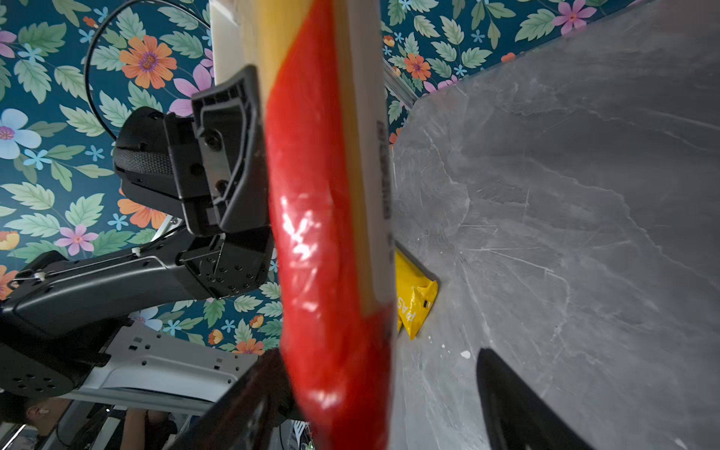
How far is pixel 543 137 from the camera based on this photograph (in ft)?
1.251

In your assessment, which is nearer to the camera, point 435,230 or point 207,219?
point 207,219

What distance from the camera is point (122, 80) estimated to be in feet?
1.773

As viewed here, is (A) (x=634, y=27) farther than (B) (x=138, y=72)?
No

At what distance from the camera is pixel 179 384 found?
1.108 ft

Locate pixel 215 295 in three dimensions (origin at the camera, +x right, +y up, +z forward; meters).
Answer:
(-0.159, -0.072, 0.246)

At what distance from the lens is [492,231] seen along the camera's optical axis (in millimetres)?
376

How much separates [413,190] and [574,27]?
399mm

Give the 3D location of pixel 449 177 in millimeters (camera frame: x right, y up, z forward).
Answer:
(145, 75, 506)

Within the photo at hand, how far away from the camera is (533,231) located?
328 mm

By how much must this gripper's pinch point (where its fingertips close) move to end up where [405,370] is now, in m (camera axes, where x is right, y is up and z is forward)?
(0.044, -0.166, 0.286)

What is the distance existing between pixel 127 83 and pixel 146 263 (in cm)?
54.7

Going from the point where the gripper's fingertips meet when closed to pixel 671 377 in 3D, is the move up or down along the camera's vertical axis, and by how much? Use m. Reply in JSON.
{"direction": "down", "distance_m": 0.066}

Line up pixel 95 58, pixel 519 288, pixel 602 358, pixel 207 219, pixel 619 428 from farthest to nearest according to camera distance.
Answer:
pixel 95 58, pixel 519 288, pixel 602 358, pixel 619 428, pixel 207 219

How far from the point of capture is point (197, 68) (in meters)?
0.597

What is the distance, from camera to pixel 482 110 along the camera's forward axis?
52.7 cm

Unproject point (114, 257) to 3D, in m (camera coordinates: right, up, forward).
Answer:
(-0.255, -0.036, 0.244)

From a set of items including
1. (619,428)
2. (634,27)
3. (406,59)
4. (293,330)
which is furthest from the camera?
(406,59)

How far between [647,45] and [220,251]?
556mm

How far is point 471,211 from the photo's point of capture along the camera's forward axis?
1.385 ft

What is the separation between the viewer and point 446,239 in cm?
43.7

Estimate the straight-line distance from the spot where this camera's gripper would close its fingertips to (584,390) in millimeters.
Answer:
248

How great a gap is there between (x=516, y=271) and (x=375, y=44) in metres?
0.331

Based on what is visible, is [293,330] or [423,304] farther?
[423,304]

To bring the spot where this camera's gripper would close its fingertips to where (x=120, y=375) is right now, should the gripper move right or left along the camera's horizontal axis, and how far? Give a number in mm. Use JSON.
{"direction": "left", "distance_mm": 307}

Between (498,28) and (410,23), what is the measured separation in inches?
8.26

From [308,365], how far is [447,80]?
791mm
